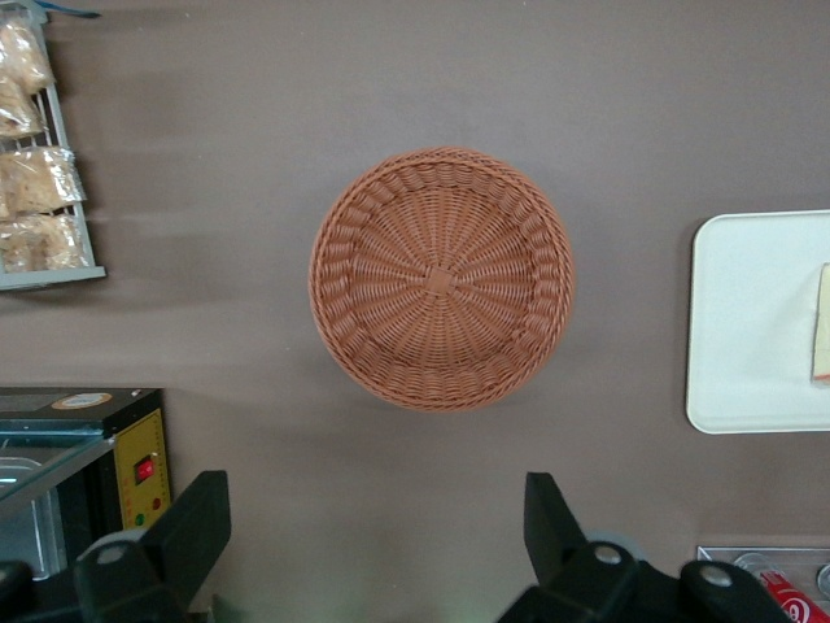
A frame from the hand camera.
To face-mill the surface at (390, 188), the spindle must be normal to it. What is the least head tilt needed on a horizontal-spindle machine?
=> 34 deg
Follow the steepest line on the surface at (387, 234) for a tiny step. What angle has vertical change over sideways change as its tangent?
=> 2 deg
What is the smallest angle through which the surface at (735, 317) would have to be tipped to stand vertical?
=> 90 deg
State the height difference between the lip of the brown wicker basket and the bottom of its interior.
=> 4.6 centimeters
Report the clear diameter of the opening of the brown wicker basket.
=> 27.3 centimeters
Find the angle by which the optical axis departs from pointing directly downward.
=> 10 deg
